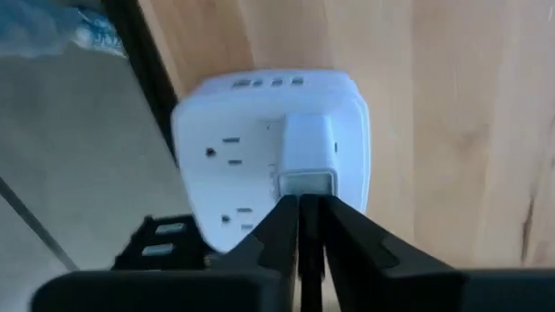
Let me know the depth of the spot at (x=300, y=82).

145 millimeters

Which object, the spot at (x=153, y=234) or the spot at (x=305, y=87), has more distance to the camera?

The spot at (x=153, y=234)

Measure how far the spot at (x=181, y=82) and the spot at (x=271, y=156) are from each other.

76 millimeters

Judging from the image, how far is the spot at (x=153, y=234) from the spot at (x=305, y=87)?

388 millimeters

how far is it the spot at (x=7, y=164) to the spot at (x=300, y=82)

1578 millimeters

